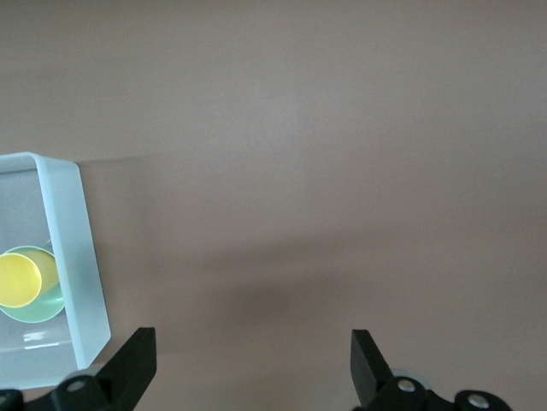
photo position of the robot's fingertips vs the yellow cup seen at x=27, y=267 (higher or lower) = lower
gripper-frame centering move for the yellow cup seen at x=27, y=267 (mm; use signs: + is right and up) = [-337, -45]
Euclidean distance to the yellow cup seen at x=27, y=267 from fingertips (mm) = 446
